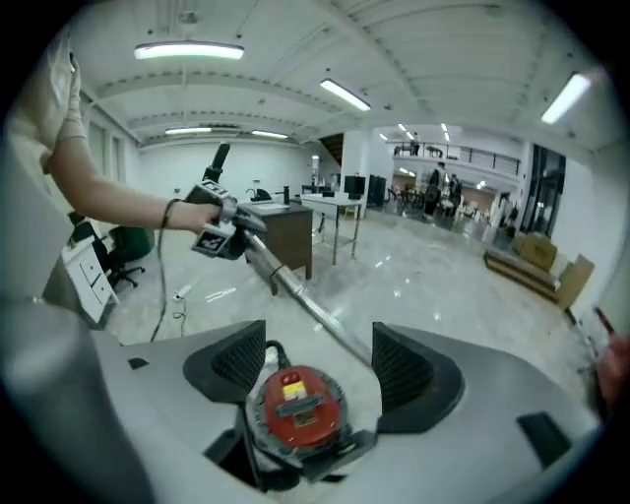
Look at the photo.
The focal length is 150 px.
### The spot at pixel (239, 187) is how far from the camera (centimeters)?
457.5 centimeters

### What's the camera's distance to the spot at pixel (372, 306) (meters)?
1.233 meters

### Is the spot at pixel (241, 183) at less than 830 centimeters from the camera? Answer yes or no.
Yes

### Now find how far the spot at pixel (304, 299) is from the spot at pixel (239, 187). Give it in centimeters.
554.0 centimeters

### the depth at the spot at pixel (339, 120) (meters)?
3.380 meters

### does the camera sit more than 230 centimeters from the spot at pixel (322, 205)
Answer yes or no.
No

